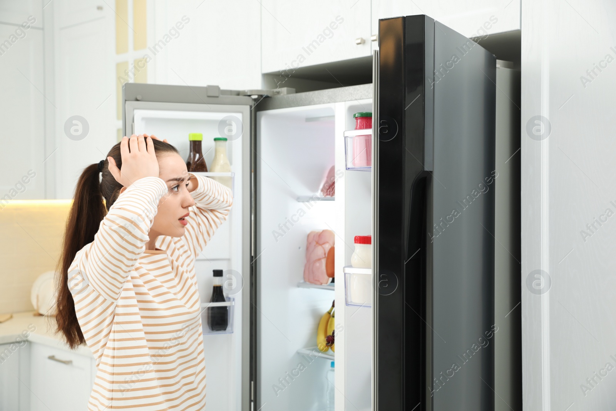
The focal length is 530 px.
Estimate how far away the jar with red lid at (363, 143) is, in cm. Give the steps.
Endpoints: (362, 112), (361, 167)
Real size: about 13.0 cm
Size in the image = sqrt((362 - 361)^2 + (167 - 112)^2) = 55 px
Depth = focal length * real size / size in the image = 530 * 13.0 / 55 = 125.3 cm
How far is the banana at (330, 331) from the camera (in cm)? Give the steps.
Endpoints: (333, 311), (333, 352)
Real size: about 14.2 cm
Size in the image = 352 - 311 = 41 px
Depth = focal length * real size / size in the image = 530 * 14.2 / 41 = 183.6 cm
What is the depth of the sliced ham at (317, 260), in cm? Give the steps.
Endpoints: (322, 229), (320, 284)
Real size: about 18.6 cm
Size in the image = sqrt((322 - 320)^2 + (284 - 229)^2) = 55 px
Depth = focal length * real size / size in the image = 530 * 18.6 / 55 = 179.2 cm
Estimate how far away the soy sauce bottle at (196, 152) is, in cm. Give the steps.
Endpoints: (197, 132), (196, 171)
Real size: about 11.7 cm
Size in the image = sqrt((197 - 196)^2 + (171 - 132)^2) = 39 px
Depth = focal length * real size / size in the image = 530 * 11.7 / 39 = 159.0 cm
